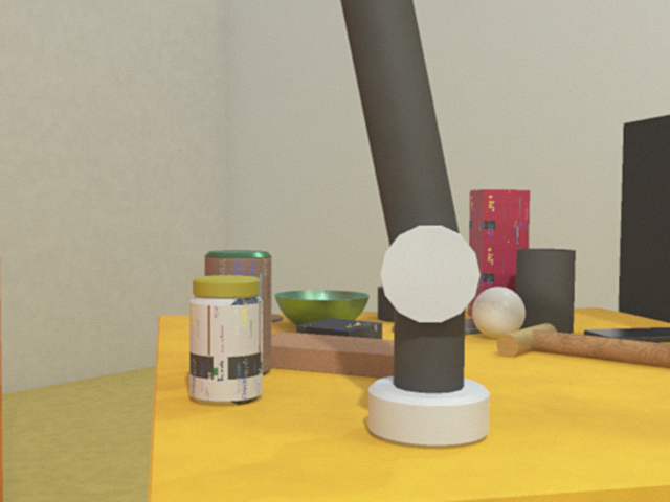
the hammer seen at (583, 346) vs the box seen at (497, 235) closest ... the hammer
pixel (412, 426) vs pixel (481, 274) closest ... pixel (412, 426)
pixel (382, 140) vs the bowl seen at (320, 307) closest ... pixel (382, 140)
the ball seen at (498, 312) vs pixel (477, 271) closest ... pixel (477, 271)
pixel (565, 324) vs pixel (471, 434) closest ... pixel (471, 434)
distance between the hammer seen at (583, 346) and pixel (565, 324) ... 18.6 cm
